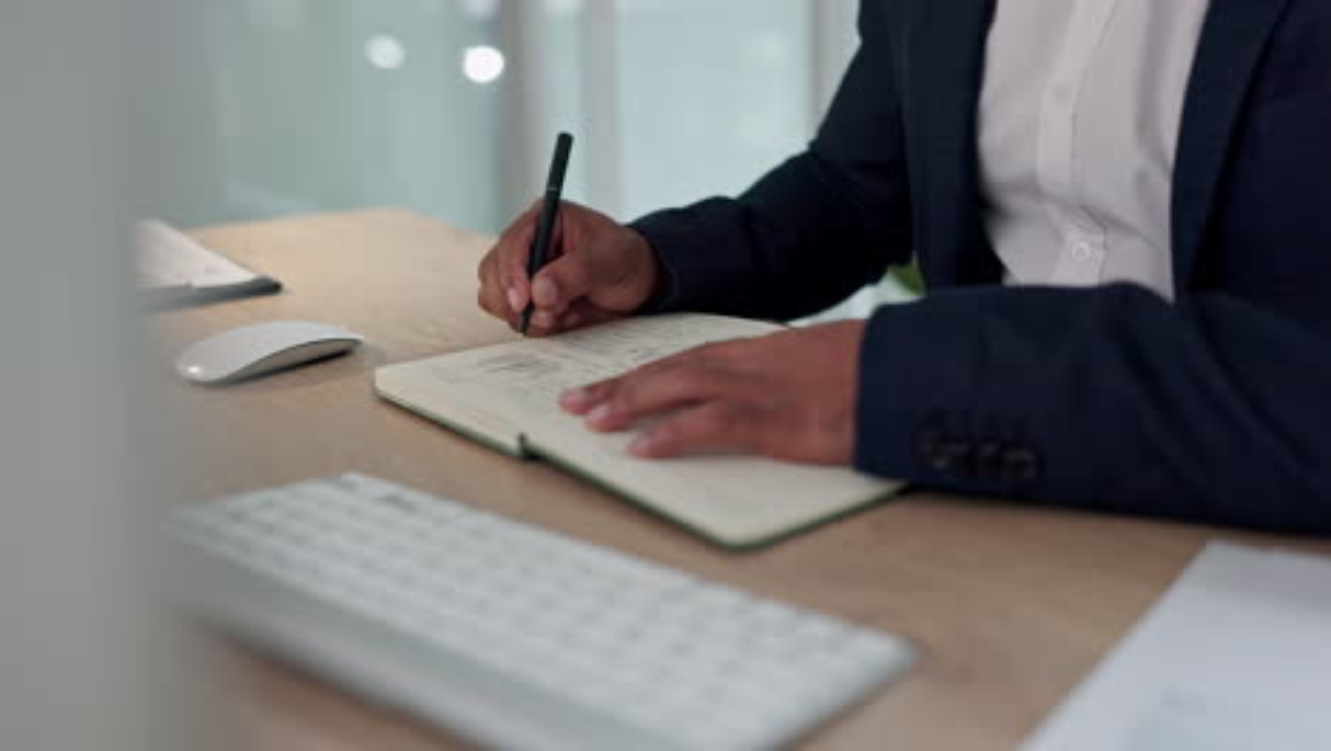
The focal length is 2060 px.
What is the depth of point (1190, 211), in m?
1.145
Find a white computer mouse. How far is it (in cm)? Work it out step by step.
Pixel: (263, 351)
Opposite edges: (177, 365), (356, 334)
Size in pixels = √((356 − 177)² + (365 − 334)²) = 182 px
True size ≈ 10.5 cm
Depth = focal length × true size / size in pixels = 2060 × 10.5 / 182 = 118.8 cm
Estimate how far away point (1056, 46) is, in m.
1.307
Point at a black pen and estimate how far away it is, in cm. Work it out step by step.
Pixel: (547, 220)
Opposite edges: (524, 334), (567, 135)
Size in pixels = √((567 − 524)² + (334 − 135)²) = 204 px
True size ≈ 12.3 cm
Depth = focal length × true size / size in pixels = 2060 × 12.3 / 204 = 124.2 cm
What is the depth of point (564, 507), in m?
0.948
